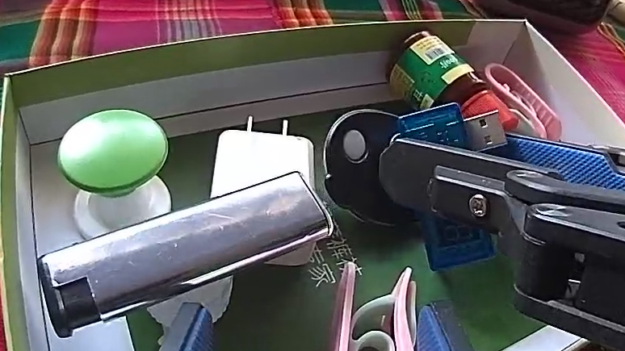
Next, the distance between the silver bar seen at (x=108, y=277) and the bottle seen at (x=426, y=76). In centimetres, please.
14.6

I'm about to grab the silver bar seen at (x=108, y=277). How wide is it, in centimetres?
2.1

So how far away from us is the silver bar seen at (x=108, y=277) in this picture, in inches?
4.4

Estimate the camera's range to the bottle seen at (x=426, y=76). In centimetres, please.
19.8

